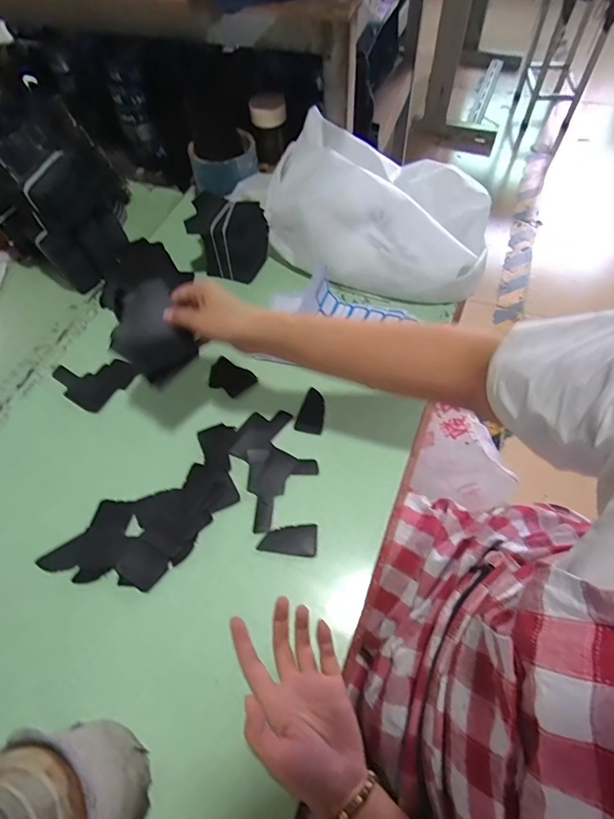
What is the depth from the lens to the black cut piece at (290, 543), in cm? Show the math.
Edge pixels: (257, 545), (317, 544)
Physical size across the view: about 6.7 cm
Size in the image = sqrt((317 - 257)^2 + (545 - 544)^2) = 60 px
Focal length: about 440 px
Depth = focal length * physical size / size in the image = 440 * 6.7 / 60 = 49.1 cm
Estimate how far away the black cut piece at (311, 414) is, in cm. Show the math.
Edge pixels: (314, 388), (303, 432)
Physical size across the view: about 5.9 cm
Size in the image = sqrt((314 - 303)^2 + (432 - 388)^2) = 45 px
Depth = focal length * physical size / size in the image = 440 * 5.9 / 45 = 57.7 cm
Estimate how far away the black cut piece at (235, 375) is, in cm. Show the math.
Edge pixels: (211, 366), (251, 388)
Physical size across the view: about 6.2 cm
Size in the image = sqrt((251 - 211)^2 + (388 - 366)^2) = 46 px
Depth = focal length * physical size / size in the image = 440 * 6.2 / 46 = 59.3 cm
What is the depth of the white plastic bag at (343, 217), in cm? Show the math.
Edge pixels: (236, 185), (476, 287)
Physical size across the view: about 38.8 cm
Size in the image = sqrt((476 - 236)^2 + (287 - 185)^2) = 261 px
Depth = focal length * physical size / size in the image = 440 * 38.8 / 261 = 65.4 cm
